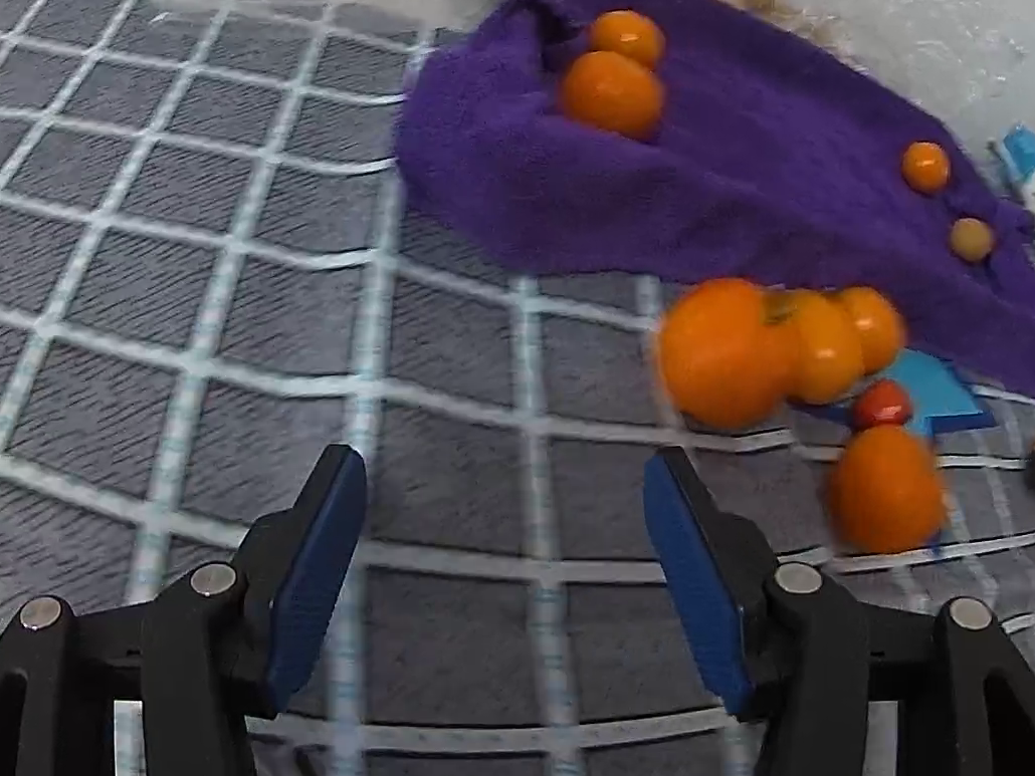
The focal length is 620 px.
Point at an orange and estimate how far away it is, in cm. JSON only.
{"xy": [607, 91], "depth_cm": 21.2}
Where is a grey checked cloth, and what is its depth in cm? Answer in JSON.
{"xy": [76, 317], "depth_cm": 12.5}
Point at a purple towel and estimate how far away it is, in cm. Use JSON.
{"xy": [769, 173], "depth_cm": 26.0}
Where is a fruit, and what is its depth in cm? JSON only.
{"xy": [875, 317], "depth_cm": 18.6}
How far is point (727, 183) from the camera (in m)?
0.178
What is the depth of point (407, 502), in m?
0.126
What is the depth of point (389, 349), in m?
0.148
